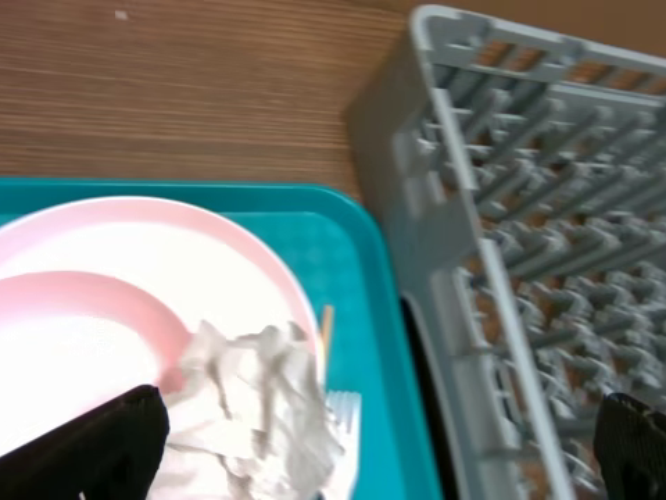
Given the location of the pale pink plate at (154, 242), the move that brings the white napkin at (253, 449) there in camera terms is 7.5 cm left, 8.1 cm up and 7.2 cm forward.
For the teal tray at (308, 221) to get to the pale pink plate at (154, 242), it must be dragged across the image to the left.
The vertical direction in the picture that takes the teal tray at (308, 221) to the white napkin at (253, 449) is down.
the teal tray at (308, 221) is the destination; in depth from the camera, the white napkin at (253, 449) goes farther
